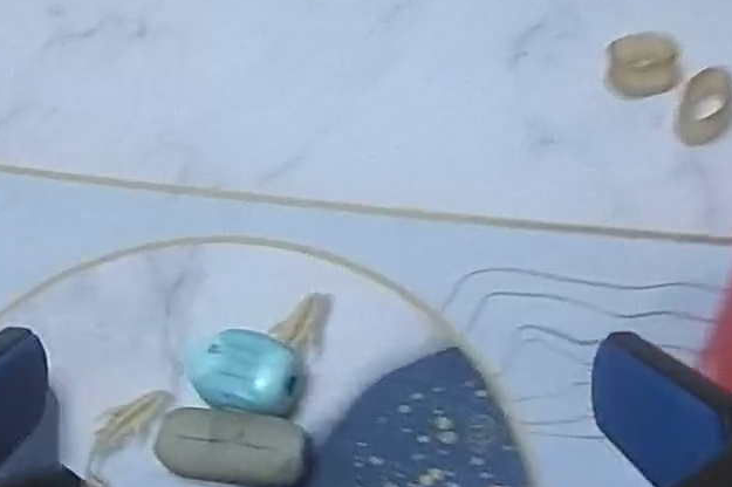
- Is the teal egg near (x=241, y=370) too wide to grasp if the fingers open to 0.01 metres?
- yep
- Keeping the camera still, which direction would the teal egg have to move to be centred left-to-right in the image? Answer left or right.
- right
